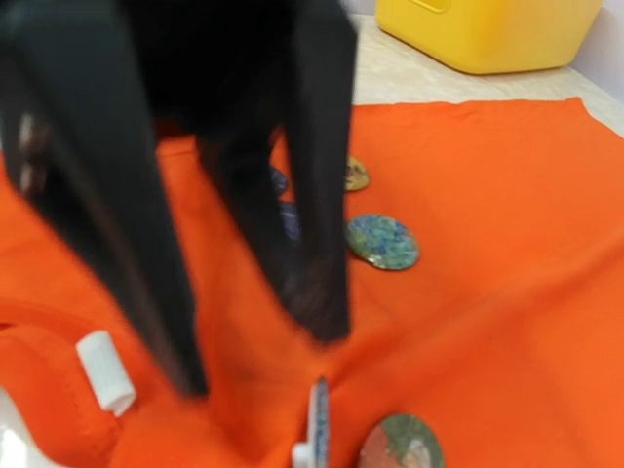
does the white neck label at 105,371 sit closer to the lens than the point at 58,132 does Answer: no
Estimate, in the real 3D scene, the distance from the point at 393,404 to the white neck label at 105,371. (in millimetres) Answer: 110 mm
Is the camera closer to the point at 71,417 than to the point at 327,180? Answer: no
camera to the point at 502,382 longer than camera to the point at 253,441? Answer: yes
